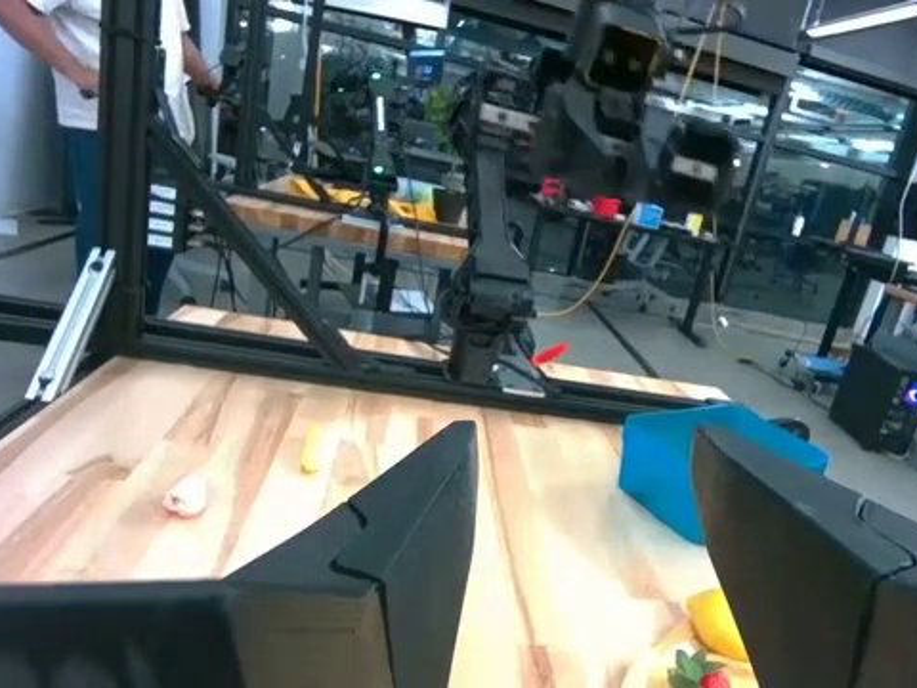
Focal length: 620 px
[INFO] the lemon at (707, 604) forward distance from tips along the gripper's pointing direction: 0.228m
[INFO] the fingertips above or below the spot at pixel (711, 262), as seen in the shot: below
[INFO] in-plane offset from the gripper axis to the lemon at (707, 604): 0.101m right, 0.252m down
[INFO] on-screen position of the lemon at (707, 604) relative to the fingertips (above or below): below
